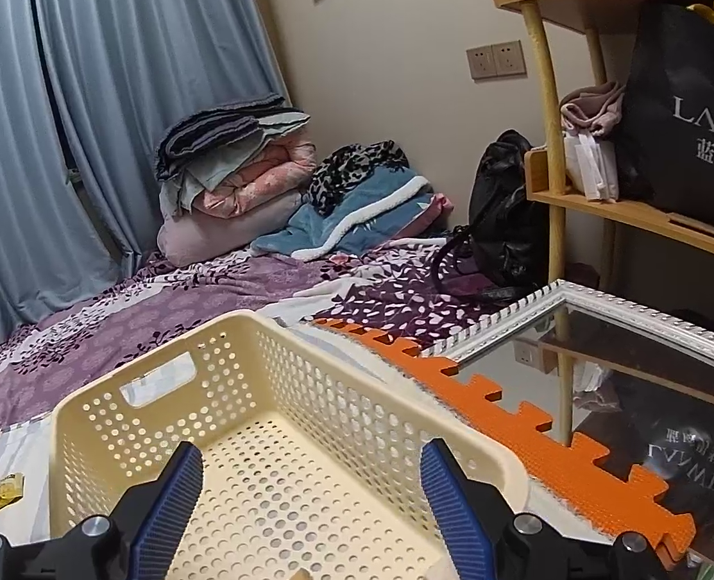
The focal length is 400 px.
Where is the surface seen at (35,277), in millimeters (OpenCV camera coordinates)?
(-1282, -100, 1209)

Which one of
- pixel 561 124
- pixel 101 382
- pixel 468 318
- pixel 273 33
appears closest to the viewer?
pixel 101 382

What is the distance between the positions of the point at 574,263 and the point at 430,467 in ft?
2.861

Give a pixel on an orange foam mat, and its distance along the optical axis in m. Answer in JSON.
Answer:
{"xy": [538, 453], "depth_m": 0.255}

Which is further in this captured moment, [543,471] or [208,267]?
[208,267]

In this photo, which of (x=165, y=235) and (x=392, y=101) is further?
(x=165, y=235)

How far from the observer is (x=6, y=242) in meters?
1.099

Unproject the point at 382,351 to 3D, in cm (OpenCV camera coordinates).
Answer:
(2.8, 6.7, 43.0)

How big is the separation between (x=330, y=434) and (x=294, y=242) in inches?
41.00

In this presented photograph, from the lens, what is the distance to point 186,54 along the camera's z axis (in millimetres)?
1421

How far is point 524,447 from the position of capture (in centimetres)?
26.3

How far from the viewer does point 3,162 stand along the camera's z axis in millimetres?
1025

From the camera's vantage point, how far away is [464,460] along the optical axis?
0.520ft

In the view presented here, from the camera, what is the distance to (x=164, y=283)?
1.221m

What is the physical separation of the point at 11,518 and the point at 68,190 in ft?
4.318

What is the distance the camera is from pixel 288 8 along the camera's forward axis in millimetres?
1444

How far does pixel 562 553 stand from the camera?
0.060 m

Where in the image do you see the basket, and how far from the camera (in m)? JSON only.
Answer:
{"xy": [249, 383], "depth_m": 0.349}

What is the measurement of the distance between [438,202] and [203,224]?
0.788m

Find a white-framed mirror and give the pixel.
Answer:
[654,389]
